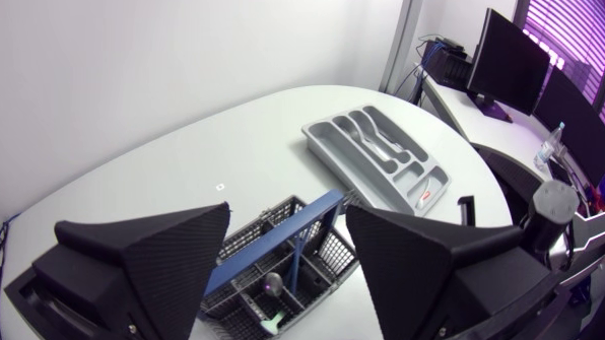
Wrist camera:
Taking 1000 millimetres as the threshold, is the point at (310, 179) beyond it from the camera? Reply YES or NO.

NO

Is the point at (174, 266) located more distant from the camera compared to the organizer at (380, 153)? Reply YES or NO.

NO

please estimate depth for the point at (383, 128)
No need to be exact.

approx. 70 centimetres

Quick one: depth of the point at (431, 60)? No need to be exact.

approx. 108 centimetres

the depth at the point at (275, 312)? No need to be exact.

approx. 33 centimetres

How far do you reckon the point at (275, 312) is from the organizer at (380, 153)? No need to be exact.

approx. 49 centimetres

